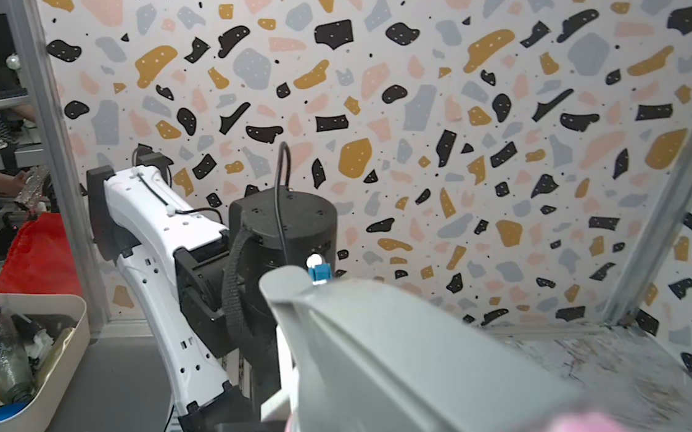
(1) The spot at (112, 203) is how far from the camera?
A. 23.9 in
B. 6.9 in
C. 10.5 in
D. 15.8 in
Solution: D. 15.8 in
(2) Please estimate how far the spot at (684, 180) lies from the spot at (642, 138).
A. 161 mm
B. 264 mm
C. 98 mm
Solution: C. 98 mm
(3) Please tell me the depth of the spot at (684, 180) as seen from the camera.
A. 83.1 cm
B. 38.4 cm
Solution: A. 83.1 cm
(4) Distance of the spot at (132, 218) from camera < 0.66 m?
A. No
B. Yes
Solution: B. Yes
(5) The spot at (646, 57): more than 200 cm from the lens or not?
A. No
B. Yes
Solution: A. No
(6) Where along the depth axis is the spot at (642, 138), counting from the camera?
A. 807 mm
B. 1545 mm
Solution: A. 807 mm
